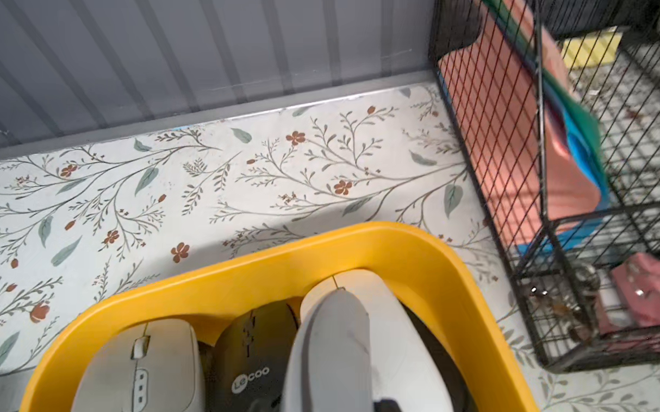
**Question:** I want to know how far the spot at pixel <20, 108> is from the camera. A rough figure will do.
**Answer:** 16 inches.

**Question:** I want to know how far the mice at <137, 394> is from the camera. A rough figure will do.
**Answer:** 7 inches.

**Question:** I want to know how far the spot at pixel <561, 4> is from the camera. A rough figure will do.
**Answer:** 15 inches.

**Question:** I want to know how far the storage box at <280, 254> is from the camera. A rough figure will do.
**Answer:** 8 inches.

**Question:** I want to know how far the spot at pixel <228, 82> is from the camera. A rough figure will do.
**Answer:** 16 inches.

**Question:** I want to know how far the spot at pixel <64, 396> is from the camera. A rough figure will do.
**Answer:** 8 inches.

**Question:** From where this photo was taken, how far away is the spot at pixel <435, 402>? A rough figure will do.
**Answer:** 7 inches.

